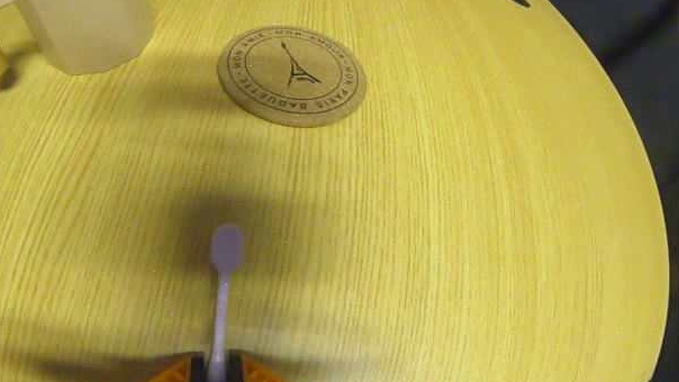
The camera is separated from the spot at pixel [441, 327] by 6.6 inches.
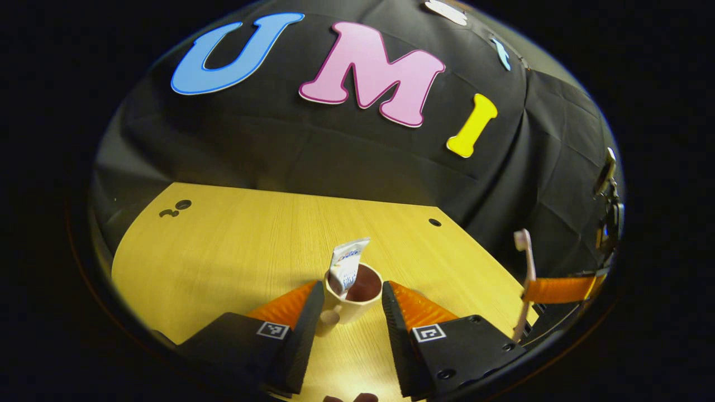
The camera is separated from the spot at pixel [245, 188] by 18.5 inches.
